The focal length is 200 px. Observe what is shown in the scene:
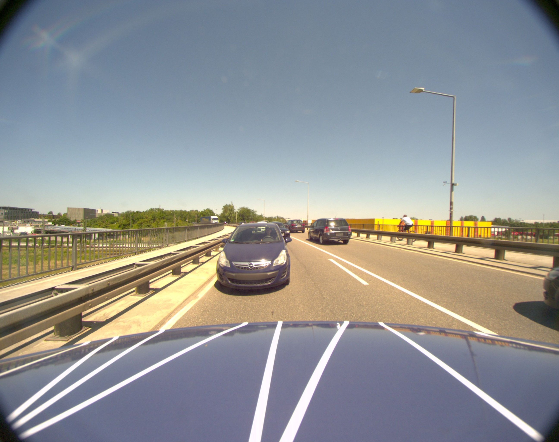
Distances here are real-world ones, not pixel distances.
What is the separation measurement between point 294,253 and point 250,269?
239 inches

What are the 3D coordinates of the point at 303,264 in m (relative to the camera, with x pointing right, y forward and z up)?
(0.87, 7.39, -1.56)

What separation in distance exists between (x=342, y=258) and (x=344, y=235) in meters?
2.84

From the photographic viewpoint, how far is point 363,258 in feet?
27.2

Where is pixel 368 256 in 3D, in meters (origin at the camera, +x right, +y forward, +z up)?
(3.83, 8.58, -1.47)

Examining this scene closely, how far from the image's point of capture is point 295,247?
1192cm

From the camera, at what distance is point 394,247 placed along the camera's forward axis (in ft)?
35.4

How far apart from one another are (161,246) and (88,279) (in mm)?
4408

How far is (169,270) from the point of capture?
4.34 meters

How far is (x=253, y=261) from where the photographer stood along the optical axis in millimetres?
4096

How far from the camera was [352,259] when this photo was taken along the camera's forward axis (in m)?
8.12

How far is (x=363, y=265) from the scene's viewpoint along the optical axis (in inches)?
278

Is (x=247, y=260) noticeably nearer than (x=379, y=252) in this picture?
Yes

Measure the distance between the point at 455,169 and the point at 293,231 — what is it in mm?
14868

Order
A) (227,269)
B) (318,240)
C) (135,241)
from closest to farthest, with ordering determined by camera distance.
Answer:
(227,269) → (135,241) → (318,240)

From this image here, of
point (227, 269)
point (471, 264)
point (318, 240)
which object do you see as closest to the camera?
point (227, 269)

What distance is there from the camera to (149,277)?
3470 millimetres

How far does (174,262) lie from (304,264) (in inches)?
173

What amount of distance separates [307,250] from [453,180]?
363 inches

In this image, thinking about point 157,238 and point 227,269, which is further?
point 157,238

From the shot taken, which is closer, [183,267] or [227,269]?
[227,269]

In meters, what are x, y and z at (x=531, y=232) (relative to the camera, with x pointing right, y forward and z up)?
(9.70, 7.60, -0.35)

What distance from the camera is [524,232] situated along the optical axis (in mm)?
7805
